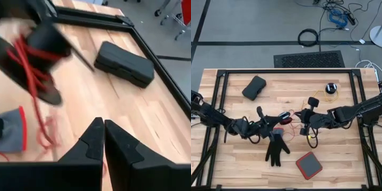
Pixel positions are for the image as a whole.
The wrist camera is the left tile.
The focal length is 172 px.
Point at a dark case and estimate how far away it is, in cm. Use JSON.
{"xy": [123, 63], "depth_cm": 43.6}
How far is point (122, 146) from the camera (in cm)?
7.0
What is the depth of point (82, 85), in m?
0.397
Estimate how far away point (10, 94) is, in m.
0.325
